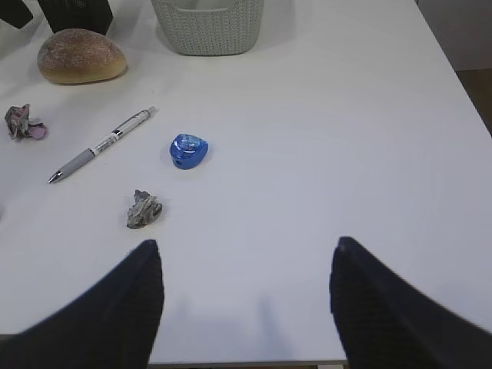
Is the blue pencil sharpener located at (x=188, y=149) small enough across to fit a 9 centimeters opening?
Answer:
Yes.
